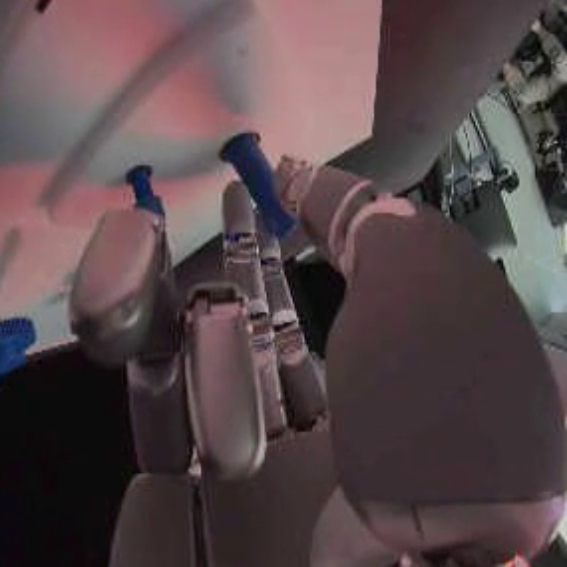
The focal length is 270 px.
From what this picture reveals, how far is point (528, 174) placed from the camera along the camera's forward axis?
1679 millimetres

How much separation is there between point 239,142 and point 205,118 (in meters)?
0.023

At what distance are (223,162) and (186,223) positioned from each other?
0.063 m

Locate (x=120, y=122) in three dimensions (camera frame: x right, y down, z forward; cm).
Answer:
(-5.8, -4.3, 7.8)

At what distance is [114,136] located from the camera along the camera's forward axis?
8.1 cm

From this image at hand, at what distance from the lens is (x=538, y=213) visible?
168.8cm

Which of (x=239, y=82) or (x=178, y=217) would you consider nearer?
(x=239, y=82)

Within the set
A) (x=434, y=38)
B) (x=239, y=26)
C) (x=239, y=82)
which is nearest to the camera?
(x=239, y=26)

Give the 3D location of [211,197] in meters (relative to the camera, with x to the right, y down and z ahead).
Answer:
(-0.047, -0.043, 0.168)

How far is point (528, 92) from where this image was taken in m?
1.312

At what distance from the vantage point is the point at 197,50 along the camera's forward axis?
7.0 cm

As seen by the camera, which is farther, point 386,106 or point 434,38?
point 386,106

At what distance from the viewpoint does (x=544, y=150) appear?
1491 millimetres

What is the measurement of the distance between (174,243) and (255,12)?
16.0 centimetres

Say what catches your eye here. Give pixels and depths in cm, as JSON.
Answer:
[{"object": "blue peg", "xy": [255, 184], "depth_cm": 12.2}]

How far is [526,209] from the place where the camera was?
5.665ft

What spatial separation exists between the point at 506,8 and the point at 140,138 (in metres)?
0.211

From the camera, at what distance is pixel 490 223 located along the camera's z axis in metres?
1.115
